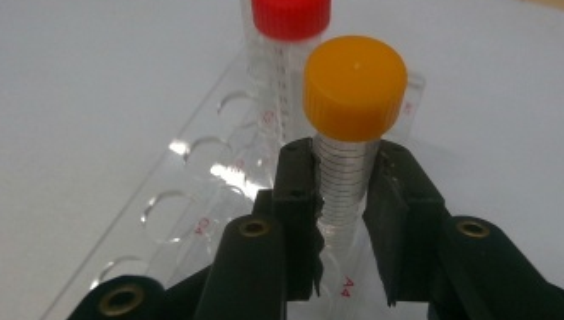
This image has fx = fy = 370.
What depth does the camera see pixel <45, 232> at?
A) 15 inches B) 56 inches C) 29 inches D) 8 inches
D
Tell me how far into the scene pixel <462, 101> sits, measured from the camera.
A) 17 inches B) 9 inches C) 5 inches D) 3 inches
B
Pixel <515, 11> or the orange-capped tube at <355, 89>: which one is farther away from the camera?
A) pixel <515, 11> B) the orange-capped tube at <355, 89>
A
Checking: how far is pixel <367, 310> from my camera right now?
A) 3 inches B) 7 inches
B
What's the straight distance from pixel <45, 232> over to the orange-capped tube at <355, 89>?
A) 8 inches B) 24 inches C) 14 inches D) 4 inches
A
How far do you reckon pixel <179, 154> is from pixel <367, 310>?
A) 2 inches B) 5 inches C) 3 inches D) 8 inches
B
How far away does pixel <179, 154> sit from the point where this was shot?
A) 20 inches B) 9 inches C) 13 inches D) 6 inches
B
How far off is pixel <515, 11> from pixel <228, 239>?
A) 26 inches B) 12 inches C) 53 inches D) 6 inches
B
